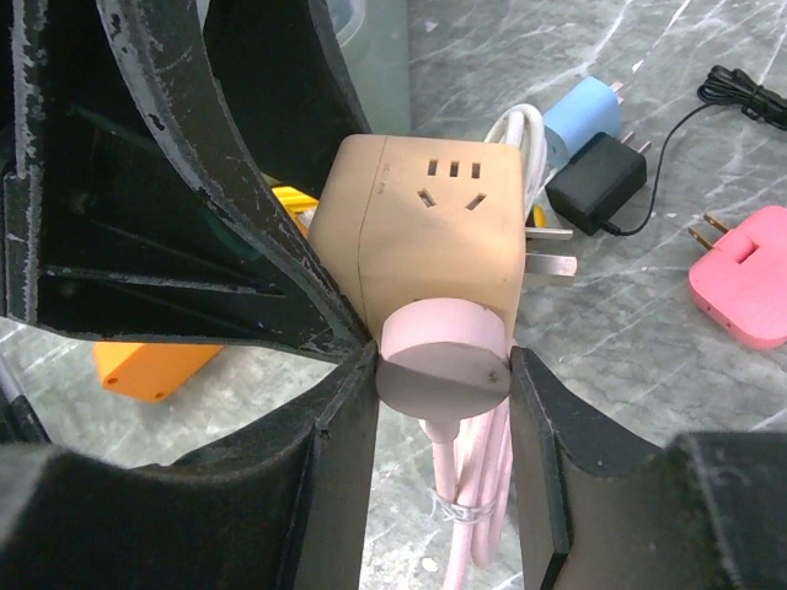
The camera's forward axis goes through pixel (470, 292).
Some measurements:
Prompt: Tell me where the pink charger is, measured from the fingertips: x, y, z in inches, camera axes x right, y down, z forward.
Response: [6.1, -1.1, 4.4]

Prompt: How many inches is the blue adapter from the camera along each axis? The axes are x right, y down, z forward; give signed x, y, z.
Response: [2.6, -4.1, 12.0]

